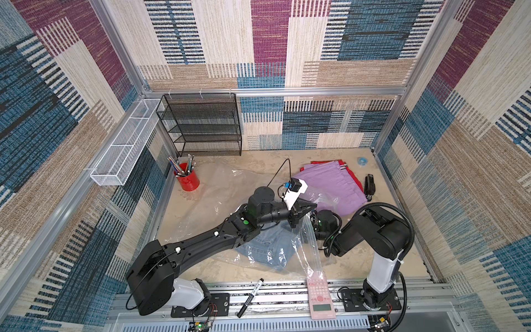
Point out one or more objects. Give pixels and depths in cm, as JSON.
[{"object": "red folded trousers", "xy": [341, 163], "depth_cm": 111.2}, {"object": "black wire mesh shelf", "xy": [201, 124], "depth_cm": 111.8}, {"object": "white wire mesh basket", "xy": [116, 164], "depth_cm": 72.5}, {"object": "red pen cup", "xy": [189, 181], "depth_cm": 101.5}, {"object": "small black device", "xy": [369, 190], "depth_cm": 100.1}, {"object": "pink calculator", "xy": [321, 304], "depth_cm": 73.8}]
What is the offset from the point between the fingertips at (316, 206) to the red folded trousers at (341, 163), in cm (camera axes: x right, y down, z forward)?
23.6, -15.4, 43.4
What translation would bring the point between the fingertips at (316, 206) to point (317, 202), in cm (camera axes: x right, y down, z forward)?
0.4, -1.3, -0.1
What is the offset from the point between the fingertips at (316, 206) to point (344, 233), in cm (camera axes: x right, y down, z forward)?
8.8, 8.4, -1.2
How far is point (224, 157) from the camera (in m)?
1.215
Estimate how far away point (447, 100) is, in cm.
76.4
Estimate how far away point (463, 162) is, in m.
0.706
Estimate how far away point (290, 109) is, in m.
1.069
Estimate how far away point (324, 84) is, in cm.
95.7
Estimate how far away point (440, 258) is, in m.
0.820
